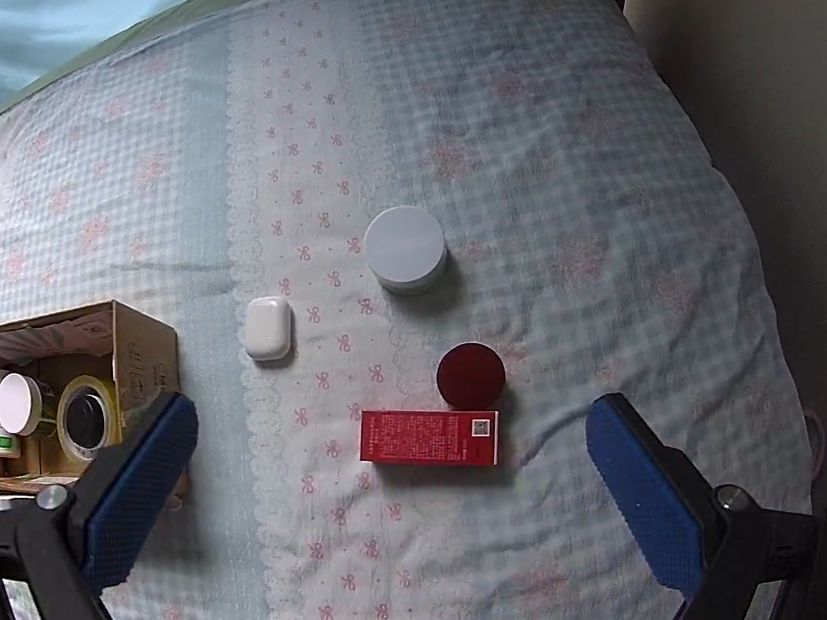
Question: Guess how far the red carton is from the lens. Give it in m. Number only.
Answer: 0.312

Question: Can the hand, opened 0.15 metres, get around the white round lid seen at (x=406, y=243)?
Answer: Yes.

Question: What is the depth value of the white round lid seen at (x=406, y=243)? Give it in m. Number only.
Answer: 0.361

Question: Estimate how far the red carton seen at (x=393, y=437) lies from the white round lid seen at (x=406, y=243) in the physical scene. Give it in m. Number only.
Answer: 0.147

